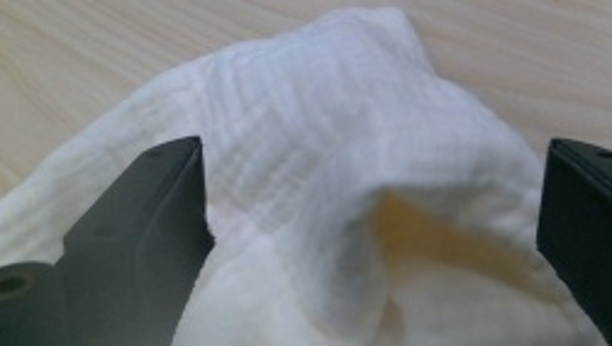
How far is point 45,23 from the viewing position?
0.265m

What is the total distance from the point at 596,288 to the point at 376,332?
93 mm

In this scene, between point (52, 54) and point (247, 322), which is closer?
point (247, 322)

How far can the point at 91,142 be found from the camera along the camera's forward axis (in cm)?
17.9

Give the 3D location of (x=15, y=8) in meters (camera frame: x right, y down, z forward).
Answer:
(-0.150, -0.086, 0.273)

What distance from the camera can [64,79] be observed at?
24.6cm

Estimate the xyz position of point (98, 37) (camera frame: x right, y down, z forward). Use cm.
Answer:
(-9.9, -6.5, 25.3)

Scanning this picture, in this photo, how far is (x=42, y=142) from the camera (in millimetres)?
231

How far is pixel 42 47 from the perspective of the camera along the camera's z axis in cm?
25.7

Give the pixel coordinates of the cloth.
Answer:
(347, 213)

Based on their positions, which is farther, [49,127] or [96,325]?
[49,127]

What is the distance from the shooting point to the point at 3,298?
6.5cm

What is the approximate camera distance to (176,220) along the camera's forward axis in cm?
8.7

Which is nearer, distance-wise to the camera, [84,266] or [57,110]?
[84,266]

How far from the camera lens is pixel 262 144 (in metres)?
0.168

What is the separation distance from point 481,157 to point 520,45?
0.125 m

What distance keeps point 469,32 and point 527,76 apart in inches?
1.23

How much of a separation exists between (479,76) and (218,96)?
103 millimetres
